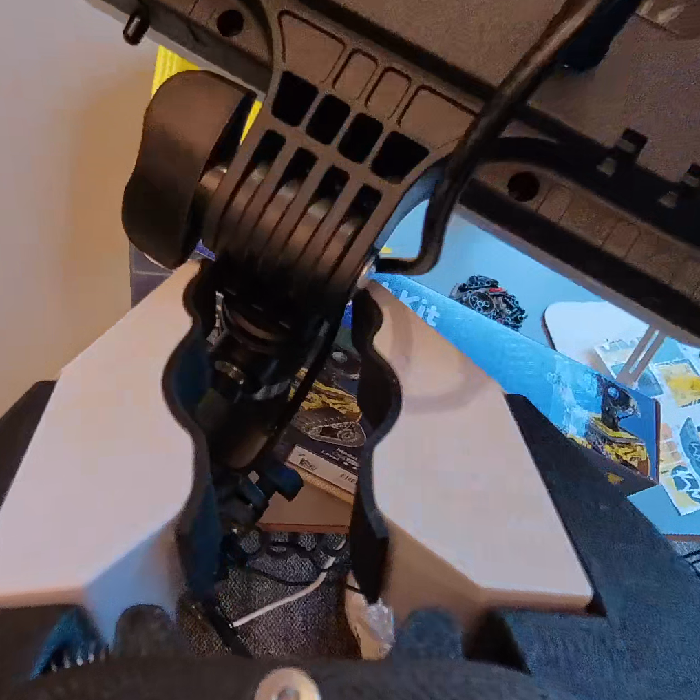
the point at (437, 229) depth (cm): 11.2
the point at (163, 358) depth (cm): 9.7
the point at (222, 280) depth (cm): 12.3
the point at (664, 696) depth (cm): 6.0
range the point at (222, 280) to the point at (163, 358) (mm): 32
